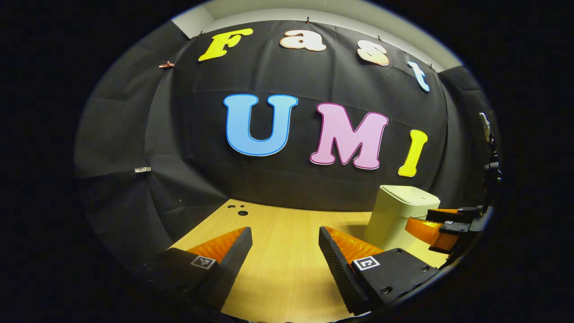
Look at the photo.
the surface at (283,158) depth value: 25.7 inches
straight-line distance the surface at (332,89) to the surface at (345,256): 27.6 inches
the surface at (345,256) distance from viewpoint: 3.3 inches
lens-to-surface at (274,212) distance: 28.2 inches
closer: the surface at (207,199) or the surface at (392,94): The surface at (392,94)
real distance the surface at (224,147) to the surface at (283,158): 11.6 inches
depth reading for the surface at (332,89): 21.9 inches
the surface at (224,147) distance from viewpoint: 25.7 inches
